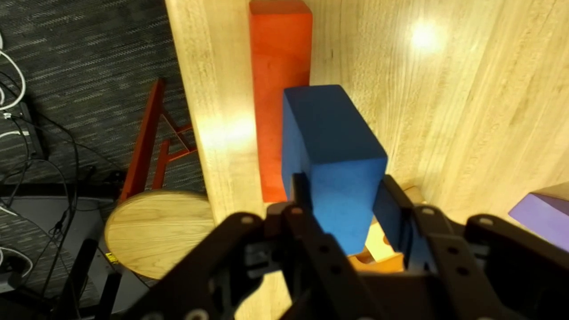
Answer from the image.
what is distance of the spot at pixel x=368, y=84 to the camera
Its depth is about 263mm.
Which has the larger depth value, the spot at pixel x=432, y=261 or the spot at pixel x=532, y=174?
The spot at pixel x=532, y=174 sits farther back.
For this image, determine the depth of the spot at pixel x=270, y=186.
Its depth is about 264mm.
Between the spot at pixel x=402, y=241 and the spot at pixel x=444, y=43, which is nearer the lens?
Looks like the spot at pixel x=402, y=241.
